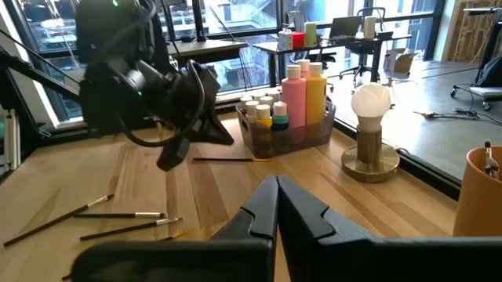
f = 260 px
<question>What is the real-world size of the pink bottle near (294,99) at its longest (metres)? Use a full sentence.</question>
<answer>Based on the photo, the length of the pink bottle near (294,99) is estimated at 0.125 m.</answer>
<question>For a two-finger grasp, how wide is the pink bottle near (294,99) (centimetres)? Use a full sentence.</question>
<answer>The pink bottle near (294,99) is roughly 4.6 cm across.</answer>
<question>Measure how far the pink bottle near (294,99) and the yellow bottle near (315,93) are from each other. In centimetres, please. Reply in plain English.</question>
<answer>Straight-line distance, the pink bottle near (294,99) to the yellow bottle near (315,93): 4.7 cm.</answer>
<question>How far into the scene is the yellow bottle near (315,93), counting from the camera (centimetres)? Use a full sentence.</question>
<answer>The distance between the lens and the yellow bottle near (315,93) is 52.2 cm.</answer>
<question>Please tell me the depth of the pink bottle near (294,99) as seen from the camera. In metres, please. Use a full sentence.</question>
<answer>The pink bottle near (294,99) lies at roughly 0.516 m from the camera.</answer>
